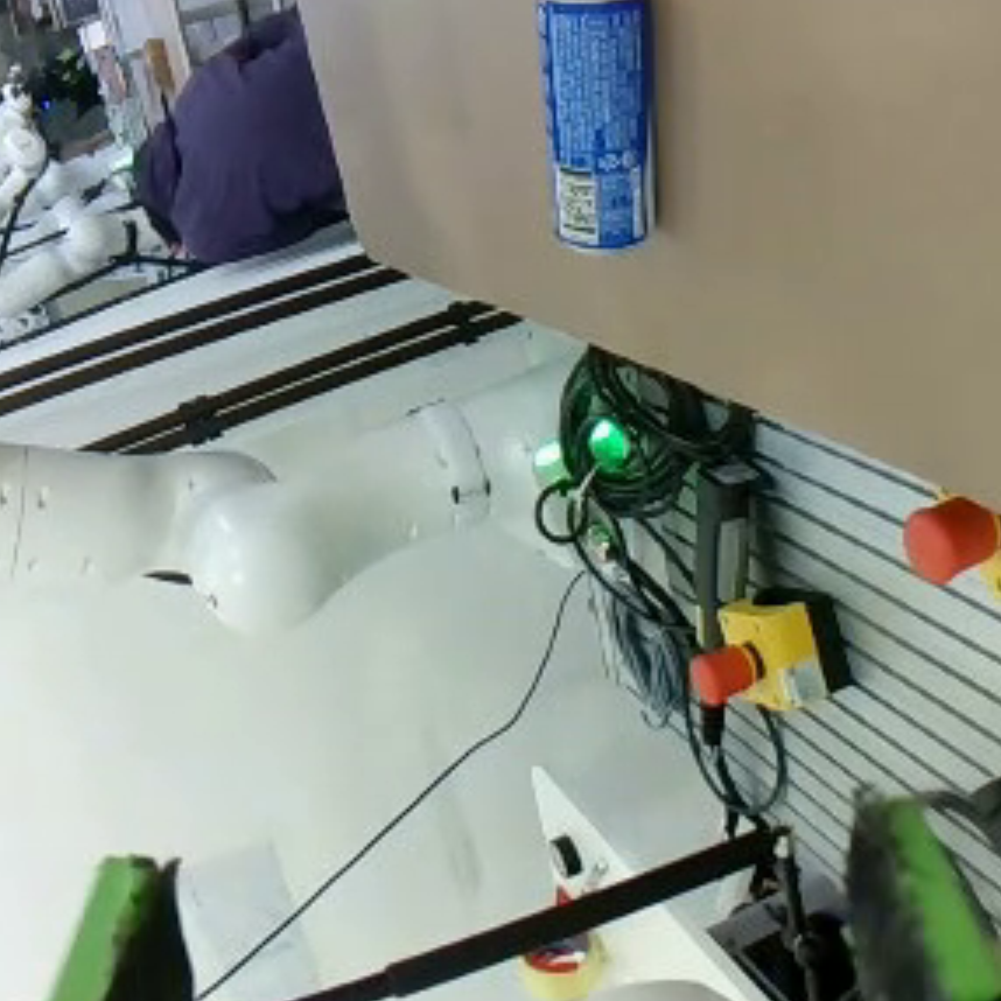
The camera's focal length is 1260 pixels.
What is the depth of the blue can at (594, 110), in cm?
61.2
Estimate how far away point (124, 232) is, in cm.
296.9
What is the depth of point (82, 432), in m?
1.683
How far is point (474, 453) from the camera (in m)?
1.088
